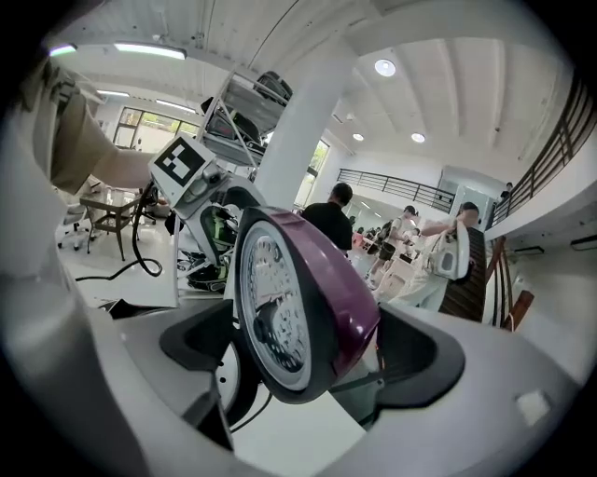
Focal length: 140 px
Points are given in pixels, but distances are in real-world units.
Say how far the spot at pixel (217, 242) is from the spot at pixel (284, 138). 0.873 m.
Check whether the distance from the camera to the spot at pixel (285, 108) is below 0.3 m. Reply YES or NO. NO.
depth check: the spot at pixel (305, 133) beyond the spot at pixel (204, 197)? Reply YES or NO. YES.
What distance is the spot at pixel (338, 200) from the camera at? 1.171 m.
